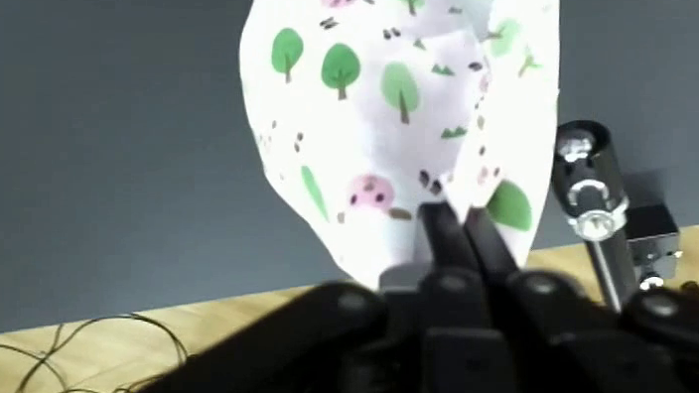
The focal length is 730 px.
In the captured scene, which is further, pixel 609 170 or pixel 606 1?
pixel 609 170

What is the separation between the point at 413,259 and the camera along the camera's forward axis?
167 millimetres

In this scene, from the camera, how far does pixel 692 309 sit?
122mm

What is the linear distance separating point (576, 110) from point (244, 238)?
0.311 metres

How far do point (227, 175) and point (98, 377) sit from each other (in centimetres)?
182.3

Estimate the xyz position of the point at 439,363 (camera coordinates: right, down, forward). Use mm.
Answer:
(12, 22, 99)

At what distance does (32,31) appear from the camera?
1.680 ft

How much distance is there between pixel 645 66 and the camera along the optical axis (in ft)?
1.831

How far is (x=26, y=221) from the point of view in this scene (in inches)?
25.55

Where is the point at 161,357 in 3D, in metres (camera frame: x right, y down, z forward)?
(-0.558, 0.477, 2.155)

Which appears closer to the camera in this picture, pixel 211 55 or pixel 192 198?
pixel 211 55

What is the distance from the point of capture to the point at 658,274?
0.669 meters

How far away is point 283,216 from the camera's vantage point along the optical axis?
657 millimetres

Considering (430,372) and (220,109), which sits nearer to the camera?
(430,372)

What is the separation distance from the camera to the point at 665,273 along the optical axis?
0.668m

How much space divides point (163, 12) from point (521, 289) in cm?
43.6

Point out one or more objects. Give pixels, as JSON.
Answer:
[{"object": "cloth", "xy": [371, 39]}]

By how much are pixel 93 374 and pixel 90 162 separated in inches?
70.59
